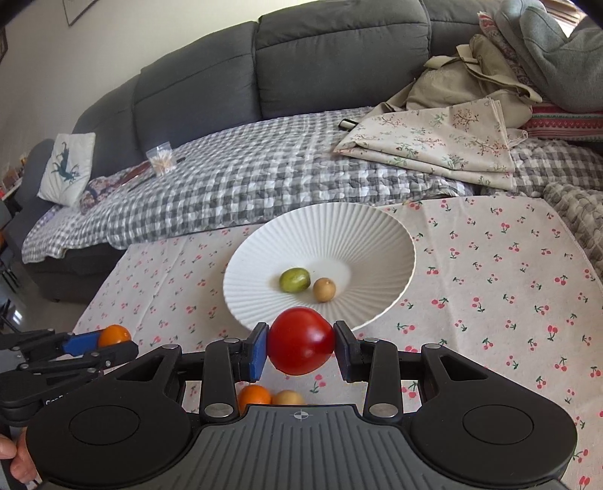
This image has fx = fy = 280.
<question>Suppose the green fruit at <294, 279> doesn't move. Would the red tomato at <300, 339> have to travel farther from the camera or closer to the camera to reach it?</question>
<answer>Farther</answer>
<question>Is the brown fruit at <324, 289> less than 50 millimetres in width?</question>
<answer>Yes</answer>
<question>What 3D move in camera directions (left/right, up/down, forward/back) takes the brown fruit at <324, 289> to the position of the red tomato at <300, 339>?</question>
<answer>24 millimetres left, 5 millimetres down and 167 millimetres back</answer>
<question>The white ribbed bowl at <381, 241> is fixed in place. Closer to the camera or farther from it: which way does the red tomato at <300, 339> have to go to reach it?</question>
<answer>Farther</answer>
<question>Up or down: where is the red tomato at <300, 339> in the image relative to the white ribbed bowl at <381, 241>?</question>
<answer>Down</answer>
